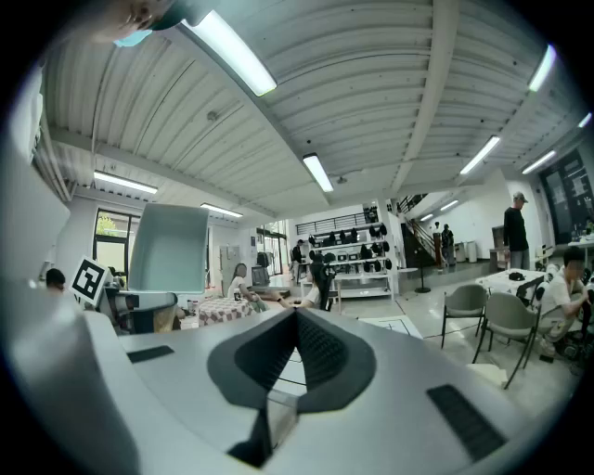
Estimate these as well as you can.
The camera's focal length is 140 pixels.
Please give distance of point (300, 190) from point (382, 241). I need it in meters. Leave out the unit. 2.41
What distance separates point (277, 119) from the camera (meters)? Leave out the unit. 1.51
Which is at a greater distance from the camera, point (382, 241) or point (355, 187)? point (355, 187)
Camera distance of point (346, 121) (meters)? Leave out the unit. 1.60
please estimate depth for point (297, 117)
I need it in meters. Leave out the unit. 1.52
